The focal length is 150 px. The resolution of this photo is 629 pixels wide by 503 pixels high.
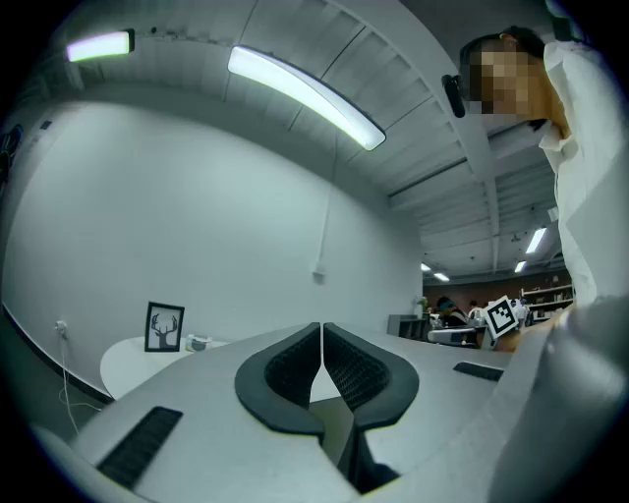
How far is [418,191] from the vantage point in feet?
5.522

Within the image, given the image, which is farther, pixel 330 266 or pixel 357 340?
pixel 330 266

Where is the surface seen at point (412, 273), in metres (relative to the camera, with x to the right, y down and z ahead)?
(1.386, 0.337, 2.012)

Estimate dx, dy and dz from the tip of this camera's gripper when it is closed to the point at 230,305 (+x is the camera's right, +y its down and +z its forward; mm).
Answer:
(-543, 270, 675)

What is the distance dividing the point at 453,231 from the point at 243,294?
11.955ft

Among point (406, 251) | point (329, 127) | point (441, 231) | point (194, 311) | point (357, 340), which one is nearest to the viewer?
point (357, 340)

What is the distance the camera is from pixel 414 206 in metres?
2.133

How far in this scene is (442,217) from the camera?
2.172 metres

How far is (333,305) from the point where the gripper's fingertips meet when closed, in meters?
1.141

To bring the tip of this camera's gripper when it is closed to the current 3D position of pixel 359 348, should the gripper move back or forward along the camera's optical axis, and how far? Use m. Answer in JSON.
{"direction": "back", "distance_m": 0.040}

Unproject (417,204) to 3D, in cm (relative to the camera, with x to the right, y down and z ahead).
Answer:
(154.9, -74.0, 206.8)

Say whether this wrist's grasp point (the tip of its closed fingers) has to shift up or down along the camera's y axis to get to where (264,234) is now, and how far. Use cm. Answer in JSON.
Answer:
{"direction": "up", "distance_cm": 17.0}

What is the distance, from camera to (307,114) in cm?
110.7

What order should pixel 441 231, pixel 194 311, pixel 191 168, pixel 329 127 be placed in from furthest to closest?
pixel 441 231
pixel 329 127
pixel 191 168
pixel 194 311

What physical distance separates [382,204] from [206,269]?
203.7 cm

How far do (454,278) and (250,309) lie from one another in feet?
17.651

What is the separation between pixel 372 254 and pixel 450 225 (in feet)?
7.033

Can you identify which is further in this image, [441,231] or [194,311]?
[441,231]

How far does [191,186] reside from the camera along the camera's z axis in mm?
753

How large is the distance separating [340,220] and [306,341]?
137.0 cm

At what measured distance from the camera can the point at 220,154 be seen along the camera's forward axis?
0.885m

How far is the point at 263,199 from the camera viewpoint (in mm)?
1021

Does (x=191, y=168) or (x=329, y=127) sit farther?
(x=329, y=127)

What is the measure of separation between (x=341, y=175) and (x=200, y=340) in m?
1.805

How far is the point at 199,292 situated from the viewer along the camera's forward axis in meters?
0.702

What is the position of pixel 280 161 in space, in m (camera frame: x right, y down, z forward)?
(-0.340, -0.780, 1.155)

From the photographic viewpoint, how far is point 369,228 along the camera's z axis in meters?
1.612
